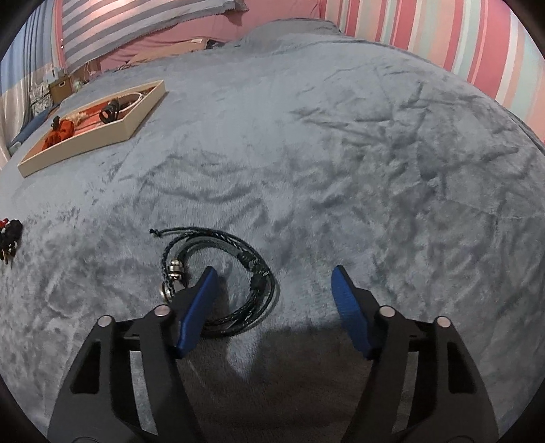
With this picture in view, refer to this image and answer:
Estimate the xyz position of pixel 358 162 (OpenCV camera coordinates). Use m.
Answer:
(0.081, -0.051, 0.183)

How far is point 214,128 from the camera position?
228mm

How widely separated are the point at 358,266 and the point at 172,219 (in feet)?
0.459

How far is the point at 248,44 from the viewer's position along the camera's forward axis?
104.8 centimetres

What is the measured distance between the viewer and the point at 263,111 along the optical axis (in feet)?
0.817

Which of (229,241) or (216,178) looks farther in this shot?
(216,178)

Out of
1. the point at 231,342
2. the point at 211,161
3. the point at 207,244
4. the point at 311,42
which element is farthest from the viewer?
the point at 311,42

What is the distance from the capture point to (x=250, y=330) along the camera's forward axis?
0.105 meters

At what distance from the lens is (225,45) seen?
3.848 feet

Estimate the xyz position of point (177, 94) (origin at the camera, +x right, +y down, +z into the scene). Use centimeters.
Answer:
(-20.0, -25.9, 36.1)

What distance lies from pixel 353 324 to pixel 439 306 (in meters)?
0.093

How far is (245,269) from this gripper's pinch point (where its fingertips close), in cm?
1.9

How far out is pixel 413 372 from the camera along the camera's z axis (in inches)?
3.23

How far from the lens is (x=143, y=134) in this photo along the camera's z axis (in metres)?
0.240

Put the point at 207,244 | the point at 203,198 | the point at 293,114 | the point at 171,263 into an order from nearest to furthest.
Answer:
the point at 171,263 < the point at 207,244 < the point at 203,198 < the point at 293,114

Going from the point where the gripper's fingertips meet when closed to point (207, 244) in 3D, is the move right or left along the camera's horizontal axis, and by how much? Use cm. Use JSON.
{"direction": "left", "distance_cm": 4.6}

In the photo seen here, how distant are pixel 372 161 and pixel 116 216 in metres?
0.238

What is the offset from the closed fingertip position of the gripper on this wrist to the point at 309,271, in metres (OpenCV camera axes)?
(0.023, -0.001, 0.003)

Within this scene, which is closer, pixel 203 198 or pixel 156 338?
pixel 156 338

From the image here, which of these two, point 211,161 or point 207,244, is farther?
point 211,161

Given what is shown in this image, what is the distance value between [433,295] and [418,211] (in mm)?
73

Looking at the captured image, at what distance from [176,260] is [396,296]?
0.148 meters

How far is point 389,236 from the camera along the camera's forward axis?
0.476ft

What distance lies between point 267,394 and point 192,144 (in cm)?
22.7

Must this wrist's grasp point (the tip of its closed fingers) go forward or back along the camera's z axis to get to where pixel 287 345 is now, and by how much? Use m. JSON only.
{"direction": "back", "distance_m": 0.029}

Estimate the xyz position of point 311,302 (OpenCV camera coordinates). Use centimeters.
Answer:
(2.3, 5.1, 11.8)

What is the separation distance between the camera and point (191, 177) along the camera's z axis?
177mm
